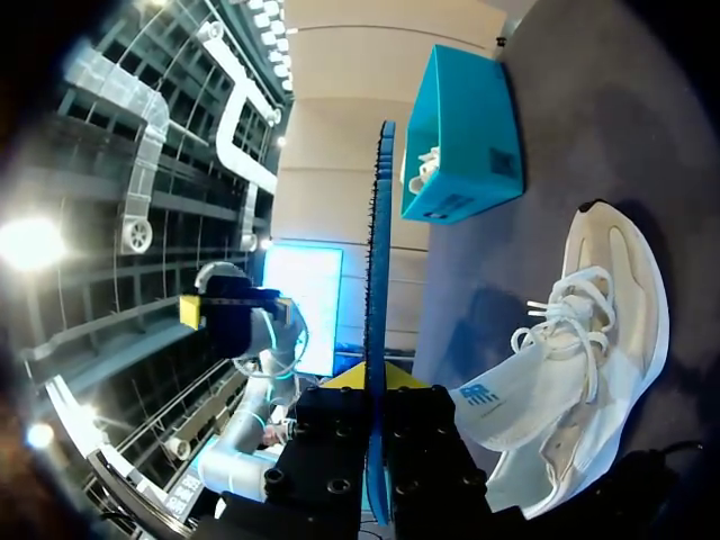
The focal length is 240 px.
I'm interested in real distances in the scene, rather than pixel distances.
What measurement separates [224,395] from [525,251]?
753.6 cm

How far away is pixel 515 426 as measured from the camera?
82mm

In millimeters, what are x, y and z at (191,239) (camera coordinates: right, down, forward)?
(-4210, -857, 4163)

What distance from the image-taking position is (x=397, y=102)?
183.7 cm

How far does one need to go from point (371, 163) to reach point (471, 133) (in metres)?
1.81

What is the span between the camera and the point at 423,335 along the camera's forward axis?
83.4 cm

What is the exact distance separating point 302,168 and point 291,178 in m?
0.13

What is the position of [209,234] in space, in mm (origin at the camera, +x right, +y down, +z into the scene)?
(-4086, -1032, 4718)

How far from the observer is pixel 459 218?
531 millimetres

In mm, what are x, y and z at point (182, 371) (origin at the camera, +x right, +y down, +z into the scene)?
(-4663, 2298, 3940)

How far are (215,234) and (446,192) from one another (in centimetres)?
624.0

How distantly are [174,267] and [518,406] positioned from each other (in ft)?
19.09

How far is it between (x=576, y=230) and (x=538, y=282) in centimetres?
13.9

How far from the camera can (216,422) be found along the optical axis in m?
4.63

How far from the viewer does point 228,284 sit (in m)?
0.27

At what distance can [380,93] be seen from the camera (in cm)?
177.2

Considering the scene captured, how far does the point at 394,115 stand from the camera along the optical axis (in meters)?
1.85

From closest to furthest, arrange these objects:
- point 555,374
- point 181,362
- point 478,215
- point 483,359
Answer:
1. point 555,374
2. point 483,359
3. point 478,215
4. point 181,362

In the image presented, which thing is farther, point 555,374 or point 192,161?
point 192,161

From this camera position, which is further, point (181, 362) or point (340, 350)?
point (181, 362)

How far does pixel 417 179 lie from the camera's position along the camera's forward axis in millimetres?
546

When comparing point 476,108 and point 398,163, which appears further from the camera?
point 398,163

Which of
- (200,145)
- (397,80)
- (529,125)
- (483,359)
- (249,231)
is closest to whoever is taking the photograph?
(529,125)
